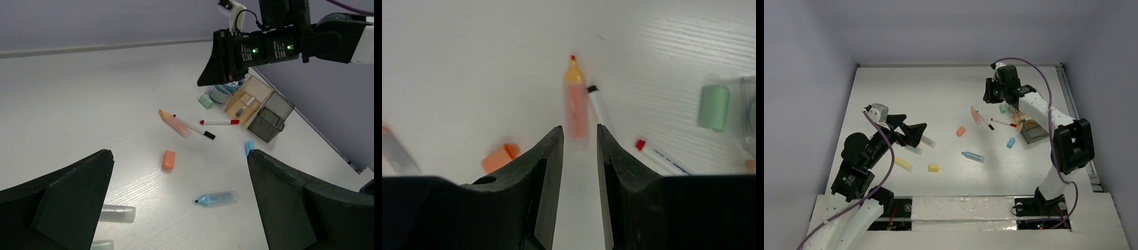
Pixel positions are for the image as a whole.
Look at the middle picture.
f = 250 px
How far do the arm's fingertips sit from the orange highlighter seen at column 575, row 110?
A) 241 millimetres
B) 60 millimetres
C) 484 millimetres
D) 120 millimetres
D
